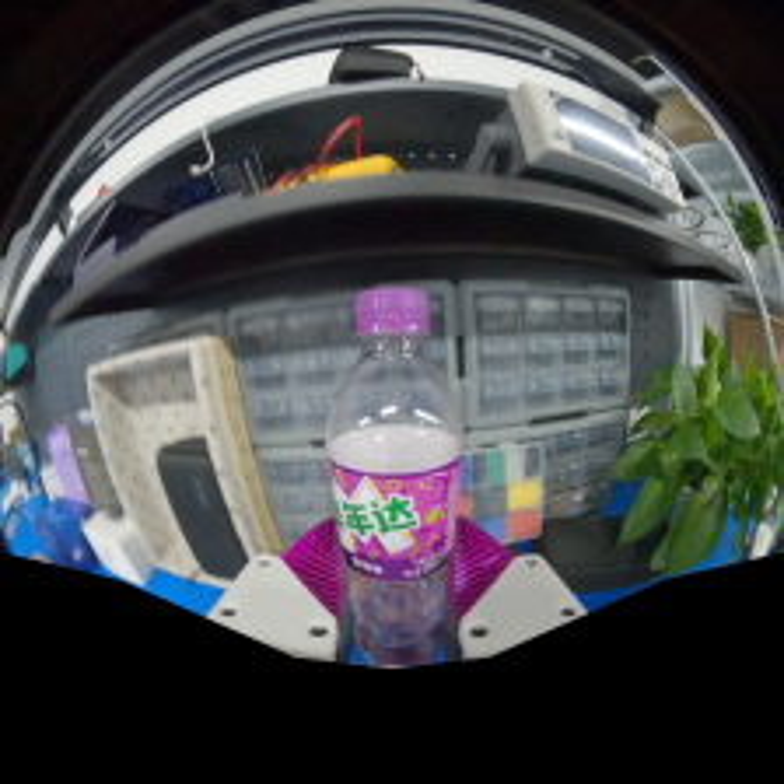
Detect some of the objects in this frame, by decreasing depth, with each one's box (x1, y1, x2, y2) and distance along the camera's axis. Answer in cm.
- clear plastic drawer cabinet: [469, 410, 626, 518], 39.6 cm
- clear plastic drawer cabinet: [256, 448, 336, 546], 39.0 cm
- clear plastic drawer cabinet: [458, 280, 630, 427], 36.1 cm
- clear plastic drawer cabinet: [228, 280, 458, 444], 35.1 cm
- colorful plastic organizer: [458, 444, 546, 542], 34.4 cm
- beige foam tray: [88, 336, 284, 584], 34.3 cm
- black plastic case: [158, 438, 248, 581], 28.4 cm
- yellow multimeter: [280, 154, 402, 189], 22.5 cm

